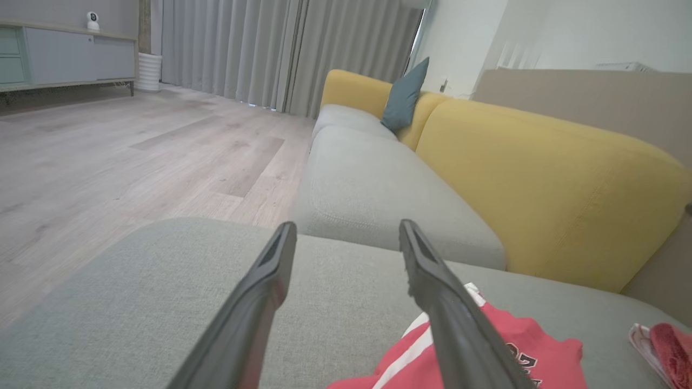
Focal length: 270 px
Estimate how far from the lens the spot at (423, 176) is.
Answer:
~99.0cm.
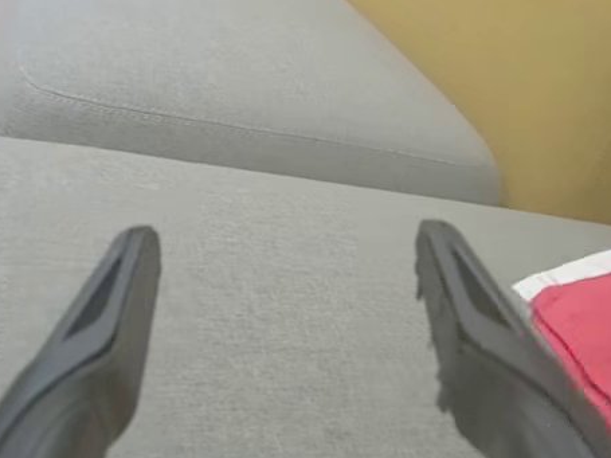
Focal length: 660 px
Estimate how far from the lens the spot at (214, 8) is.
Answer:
~78.2cm.
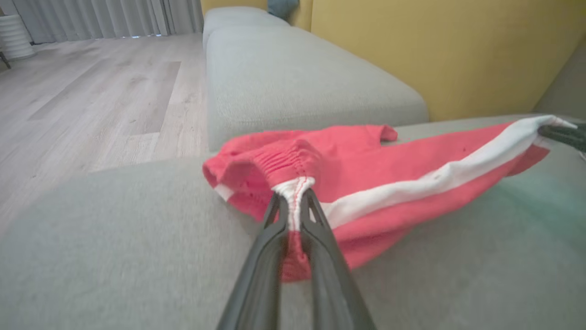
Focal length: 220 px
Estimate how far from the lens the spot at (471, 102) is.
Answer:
~54.7cm.
